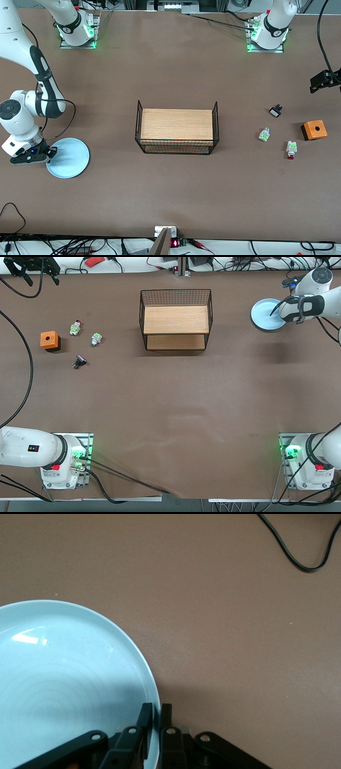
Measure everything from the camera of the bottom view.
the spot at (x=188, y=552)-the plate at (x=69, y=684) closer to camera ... the plate at (x=69, y=684)
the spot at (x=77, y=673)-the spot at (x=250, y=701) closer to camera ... the spot at (x=77, y=673)
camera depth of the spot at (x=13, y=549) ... 191 millimetres
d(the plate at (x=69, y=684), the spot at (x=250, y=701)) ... 169 millimetres
